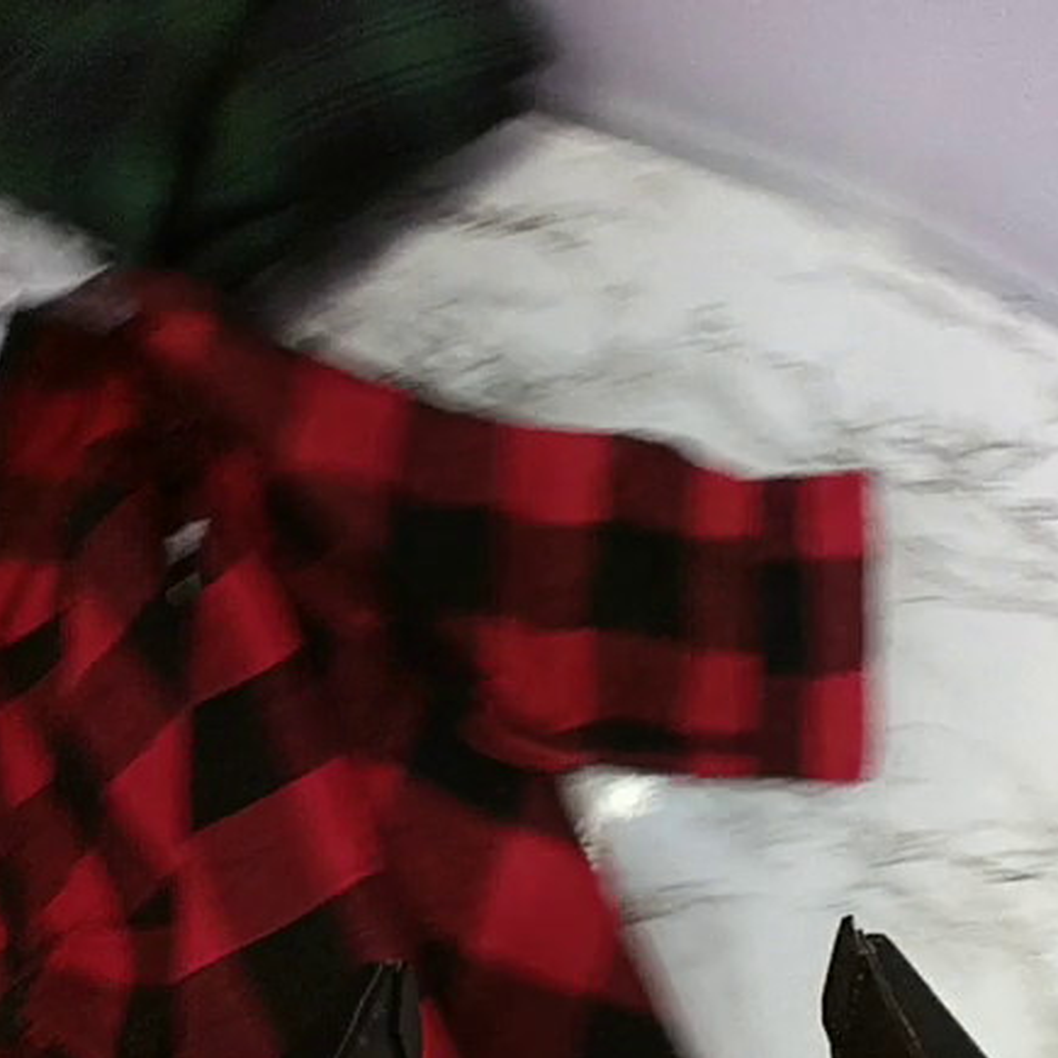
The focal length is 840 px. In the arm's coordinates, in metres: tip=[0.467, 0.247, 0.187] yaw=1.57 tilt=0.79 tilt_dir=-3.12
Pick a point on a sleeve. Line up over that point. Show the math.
Sleeve: pixel (638, 611)
Going straight down, the gripper lands at: (611, 920)
Gap right in the image: about 0.010 m
Gap up in the image: about 0.096 m
Image right, in the arm's axes = (cos(yaw), sin(yaw)) = (cos(1.57), sin(1.57)) = (0.001, 1.000)
Image up, in the arm's axes = (-sin(yaw), cos(yaw)) = (-1.000, 0.001)
Move = gap right * image right + gap up * image up = 0.010 * (0.001, 1.000) + 0.096 * (-1.000, 0.001) = (-0.096, 0.010) m
Target = tip + move = (0.467, 0.247) + (-0.096, 0.010) = (0.371, 0.257) m
Distance to move = sqrt((-0.096)^2 + 0.010^2) = 0.097 m
Already lined up (within 0.02 m)? 0.097 >= 0.02, so no
